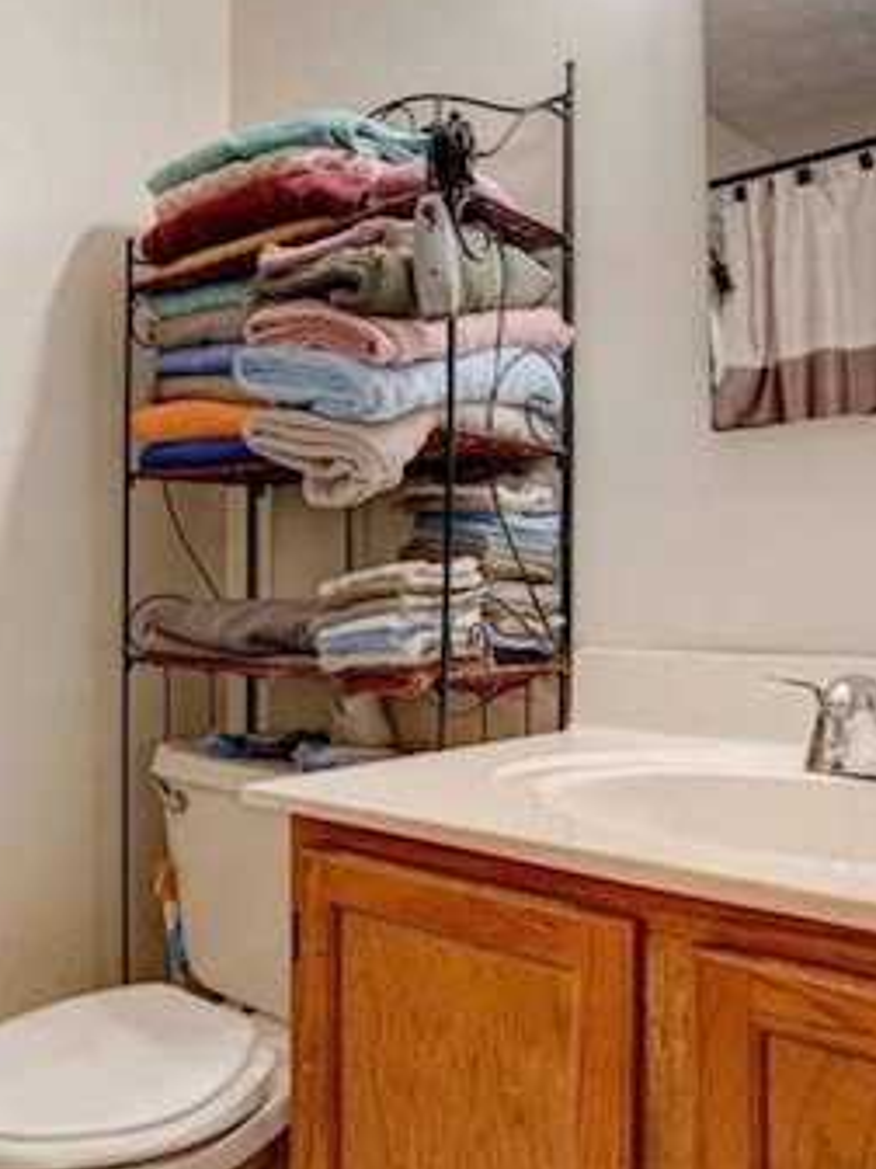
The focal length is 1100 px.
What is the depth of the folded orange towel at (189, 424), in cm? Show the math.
Edge pixels: (132, 418), (263, 409)
Actual span ≈ 17.8 cm
Span in pixels = √((263 − 132)² + (418 − 409)²) = 131 px
Depth = focal length × actual span / span in pixels = 1100 × 17.8 / 131 = 149.5 cm
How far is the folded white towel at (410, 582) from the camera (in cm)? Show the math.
Edge pixels: (317, 589), (482, 571)
Actual span ≈ 19.5 cm
Span in pixels = √((482 − 317)² + (589 − 571)²) = 166 px
Depth = focal length × actual span / span in pixels = 1100 × 19.5 / 166 = 129.2 cm
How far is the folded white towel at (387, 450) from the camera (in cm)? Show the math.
Edge pixels: (253, 452), (558, 448)
Actual span ≈ 36.0 cm
Span in pixels = √((558 − 253)² + (452 − 448)²) = 305 px
Depth = focal length × actual span / span in pixels = 1100 × 36.0 / 305 = 129.8 cm
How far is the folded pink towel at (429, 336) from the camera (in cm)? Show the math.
Edge pixels: (246, 330), (571, 340)
Actual span ≈ 37.7 cm
Span in pixels = √((571 − 246)² + (340 − 330)²) = 325 px
Depth = focal length × actual span / span in pixels = 1100 × 37.7 / 325 = 127.6 cm
